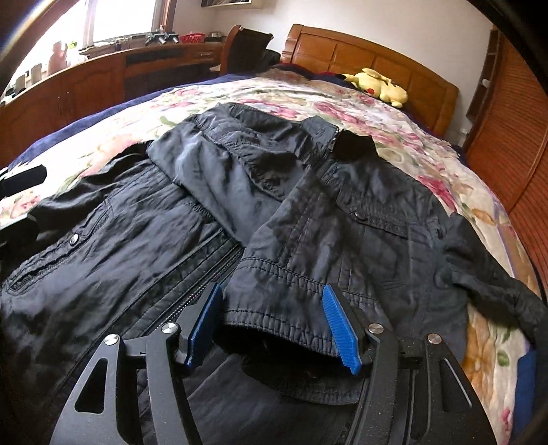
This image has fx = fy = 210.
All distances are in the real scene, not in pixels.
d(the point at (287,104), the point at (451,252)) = 0.64 m
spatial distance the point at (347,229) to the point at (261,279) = 0.14 m
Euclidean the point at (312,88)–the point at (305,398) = 1.30 m
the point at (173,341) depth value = 0.07 m
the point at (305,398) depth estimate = 0.11 m
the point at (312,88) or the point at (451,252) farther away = the point at (312,88)
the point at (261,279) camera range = 0.12 m
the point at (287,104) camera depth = 0.62 m
